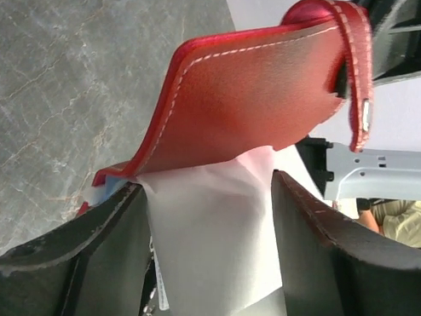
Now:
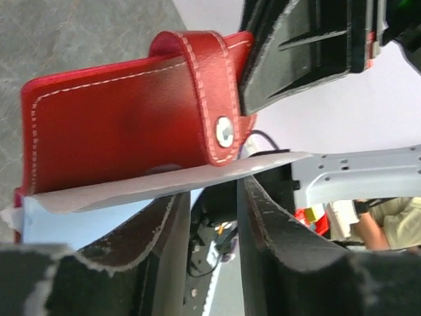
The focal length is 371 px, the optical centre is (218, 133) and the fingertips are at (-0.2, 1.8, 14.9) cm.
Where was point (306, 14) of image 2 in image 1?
out of view
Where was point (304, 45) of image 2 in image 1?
[409, 32]
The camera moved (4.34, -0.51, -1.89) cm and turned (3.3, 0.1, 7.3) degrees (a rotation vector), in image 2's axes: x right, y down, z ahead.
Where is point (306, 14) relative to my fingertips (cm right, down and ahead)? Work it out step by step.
Match in image 1: out of view, so can't triangulate
Depth by eye ≈ 18.9 cm
Right of the camera = (x - centre x) × depth / focal length = (306 - 218) × 18.9 / 371 = 4.5 cm
Down from the camera = (y - centre y) × depth / focal length = (14 - 133) × 18.9 / 371 = -6.1 cm
From the fingertips = (right, down, depth) - fingertips = (4.5, -6.1, 18.9) - (-0.2, 1.8, 14.9) = (4.7, -7.9, 4.0) cm
Would the fingertips close on that exact spot? no
